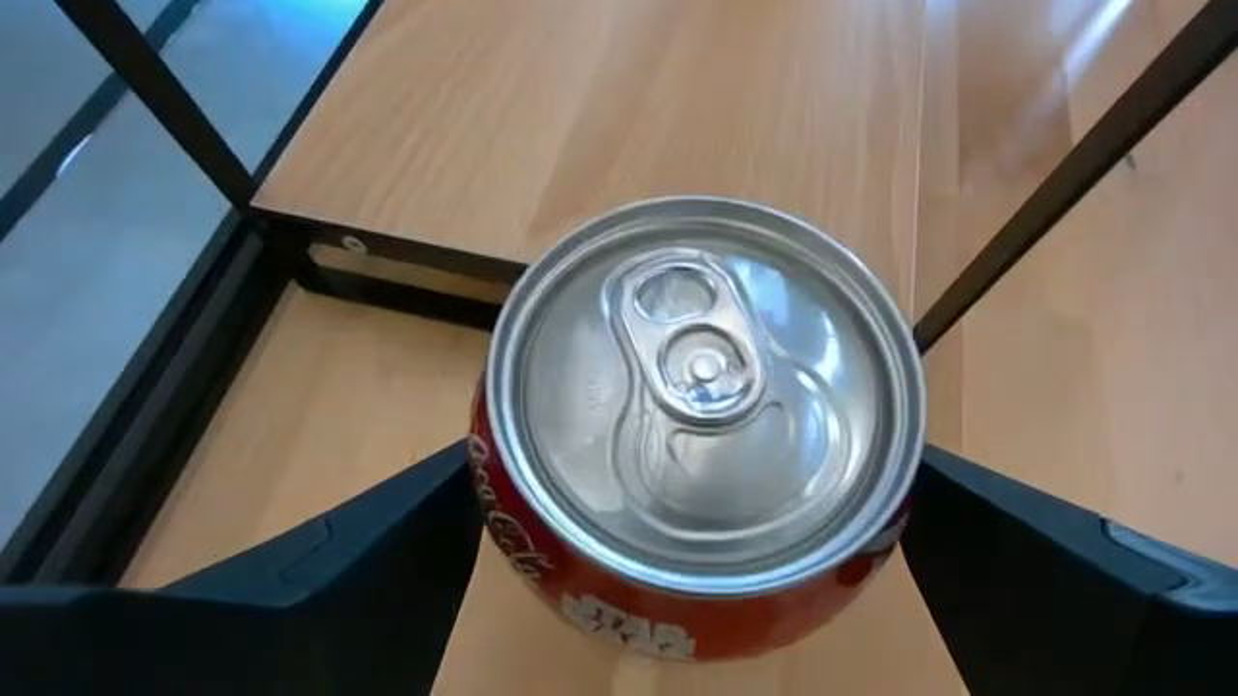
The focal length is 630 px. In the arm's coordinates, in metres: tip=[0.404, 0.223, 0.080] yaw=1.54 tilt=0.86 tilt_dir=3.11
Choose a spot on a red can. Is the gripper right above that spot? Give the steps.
Red can: at (701, 430)
Spot straight below the gripper: (682, 464)
Error right in the image ~ -0.001 m
Error up in the image ~ -0.007 m (measured parallel to the ground, though from here the point appears above the landing spot)
Image right, in the arm's axes = (cos(yaw), sin(yaw)) = (cos(1.54), sin(1.54)) = (0.031, 1.000)
Image up, in the arm's axes = (-sin(yaw), cos(yaw)) = (-1.000, 0.031)
Move = error right * image right + error up * image up = -0.001 * (0.031, 1.000) + (-0.007) * (-1.000, 0.031) = (0.007, -0.001) m
New position = tip + move = (0.404, 0.223) + (0.007, -0.001) = (0.411, 0.222) m
Length of the move = sqrt(0.007**2 + (-0.001)**2) = 0.007 m
Lined up (within 0.02 m)? 0.007 < 0.02, so yes
